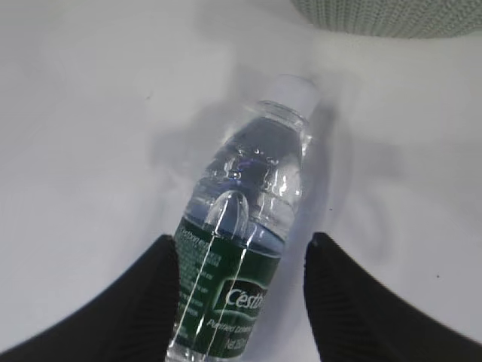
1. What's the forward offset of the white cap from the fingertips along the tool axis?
about 10.9 cm
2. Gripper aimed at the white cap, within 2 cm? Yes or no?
no
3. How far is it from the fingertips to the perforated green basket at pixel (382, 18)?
about 15.5 cm
